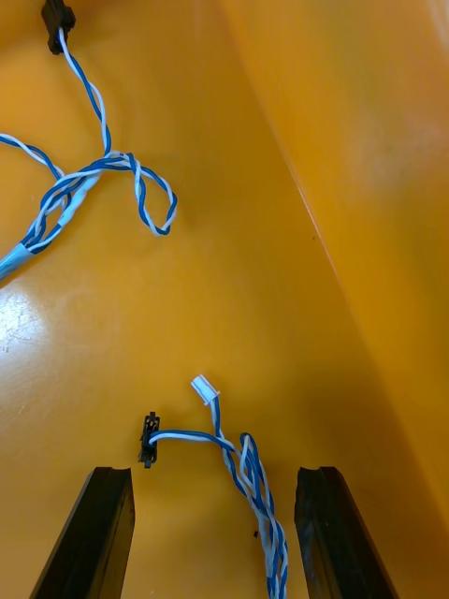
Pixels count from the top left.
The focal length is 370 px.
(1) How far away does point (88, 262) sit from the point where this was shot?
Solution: It's 0.110 meters away.
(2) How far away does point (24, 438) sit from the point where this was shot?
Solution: It's 0.112 meters away.
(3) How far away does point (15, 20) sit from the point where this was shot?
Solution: It's 0.102 meters away.
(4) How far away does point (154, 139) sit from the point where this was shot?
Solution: It's 0.108 meters away.
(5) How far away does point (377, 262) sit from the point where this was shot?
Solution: It's 0.094 meters away.
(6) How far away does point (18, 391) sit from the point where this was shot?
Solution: It's 0.111 meters away.
